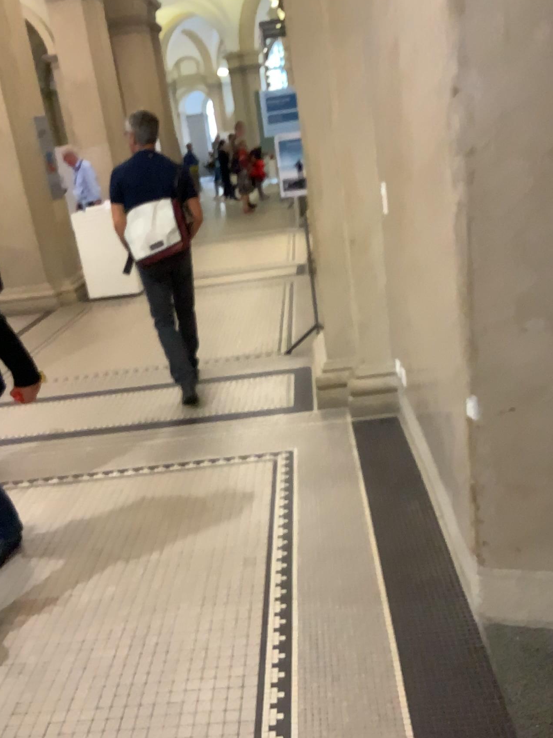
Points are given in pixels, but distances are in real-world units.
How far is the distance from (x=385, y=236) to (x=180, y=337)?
159 centimetres

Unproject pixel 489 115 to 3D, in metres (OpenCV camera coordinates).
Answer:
(0.52, -0.62, 1.71)

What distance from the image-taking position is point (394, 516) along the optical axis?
2.82m

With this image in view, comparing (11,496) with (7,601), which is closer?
(7,601)

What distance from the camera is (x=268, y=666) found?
83.7 inches

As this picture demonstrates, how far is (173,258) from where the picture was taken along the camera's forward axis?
4432 millimetres

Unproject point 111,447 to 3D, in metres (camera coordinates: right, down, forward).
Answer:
(-0.92, 0.44, 3.88)

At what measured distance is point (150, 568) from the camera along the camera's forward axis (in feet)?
8.86

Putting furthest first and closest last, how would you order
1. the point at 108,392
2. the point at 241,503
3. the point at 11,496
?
the point at 108,392
the point at 11,496
the point at 241,503

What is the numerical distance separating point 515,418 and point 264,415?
7.38ft

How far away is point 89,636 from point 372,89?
7.79ft

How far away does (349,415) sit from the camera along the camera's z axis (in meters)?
3.91

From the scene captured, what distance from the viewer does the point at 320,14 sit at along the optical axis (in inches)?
133

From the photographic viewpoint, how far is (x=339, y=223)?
3.78 m

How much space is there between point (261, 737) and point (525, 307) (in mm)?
1342

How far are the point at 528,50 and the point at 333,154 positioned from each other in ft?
6.70

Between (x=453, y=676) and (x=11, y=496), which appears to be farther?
(x=11, y=496)

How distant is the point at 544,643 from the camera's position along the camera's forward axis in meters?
2.06

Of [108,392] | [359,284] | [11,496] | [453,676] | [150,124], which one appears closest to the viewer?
[453,676]

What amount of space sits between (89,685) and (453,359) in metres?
1.49

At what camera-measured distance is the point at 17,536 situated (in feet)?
8.82

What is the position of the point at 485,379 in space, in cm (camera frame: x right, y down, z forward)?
(58, 3, 194)

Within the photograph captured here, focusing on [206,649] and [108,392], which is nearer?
[206,649]
